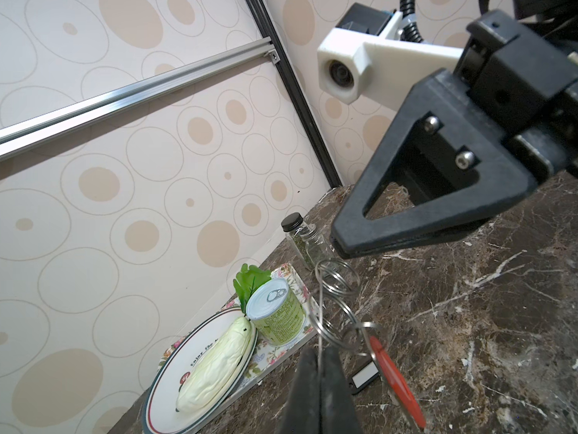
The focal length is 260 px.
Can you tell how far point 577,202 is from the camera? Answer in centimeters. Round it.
The depth is 31 cm.
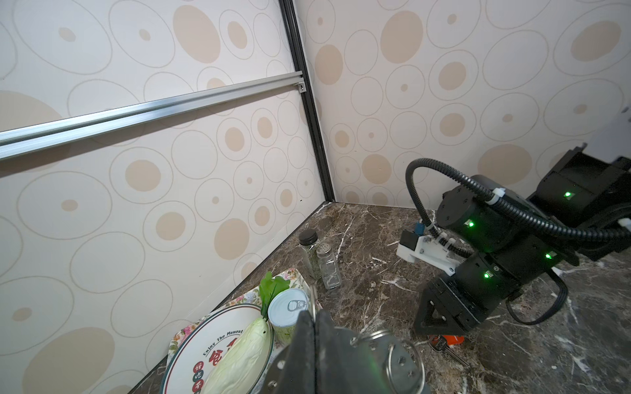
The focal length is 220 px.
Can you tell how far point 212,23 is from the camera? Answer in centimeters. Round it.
The depth is 52 cm.
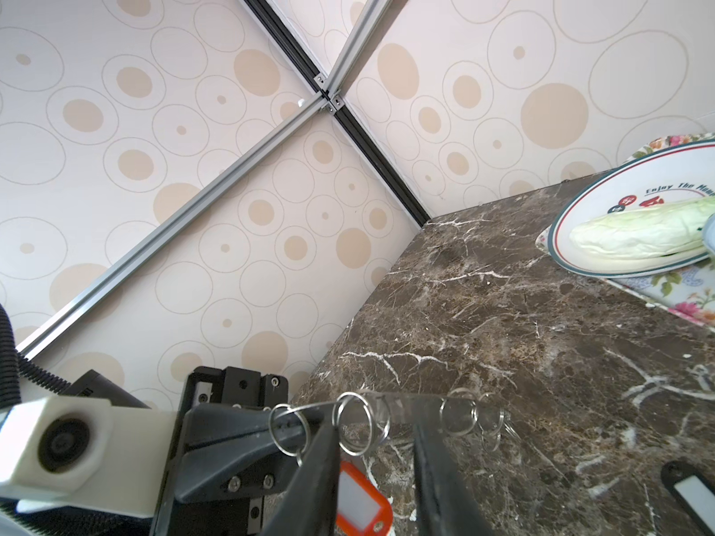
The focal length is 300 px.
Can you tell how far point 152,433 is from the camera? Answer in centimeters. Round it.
The depth is 18 cm.
